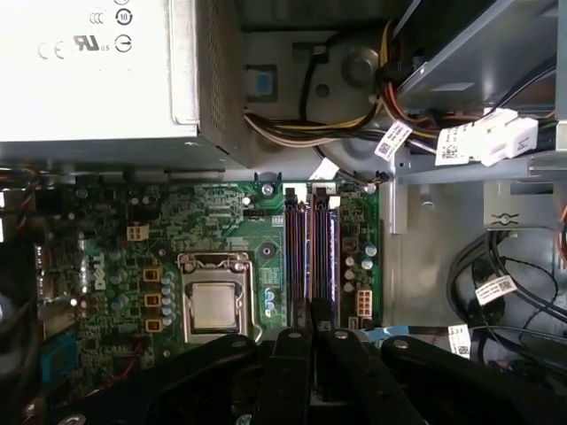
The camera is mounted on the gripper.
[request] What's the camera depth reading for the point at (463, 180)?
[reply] 15.4 cm.
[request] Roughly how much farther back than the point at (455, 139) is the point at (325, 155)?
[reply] 10.9 cm.
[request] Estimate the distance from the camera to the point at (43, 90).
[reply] 10.3 cm.
